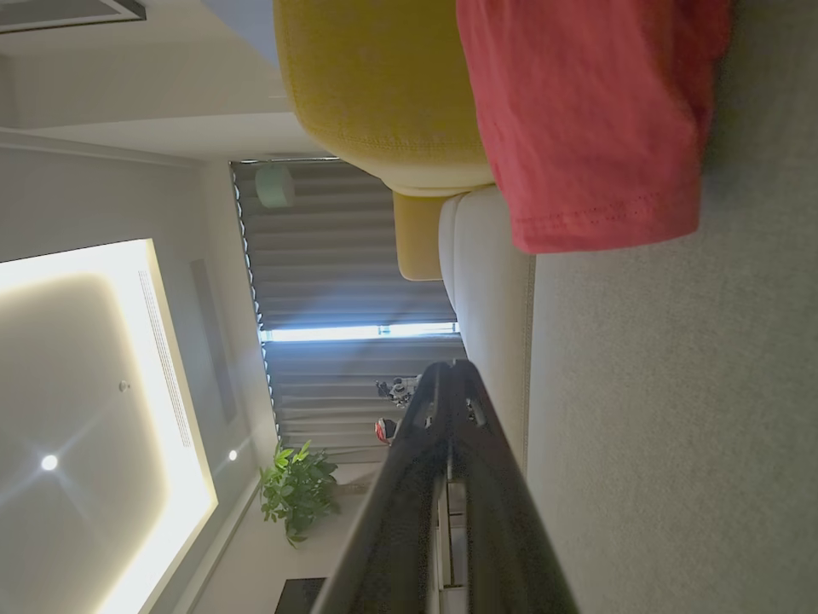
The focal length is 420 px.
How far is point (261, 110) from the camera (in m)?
1.734
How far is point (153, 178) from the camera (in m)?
2.941
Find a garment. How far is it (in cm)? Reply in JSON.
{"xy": [591, 71], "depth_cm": 14.6}
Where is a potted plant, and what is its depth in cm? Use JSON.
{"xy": [296, 480], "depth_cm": 358.3}
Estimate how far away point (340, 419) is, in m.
4.366
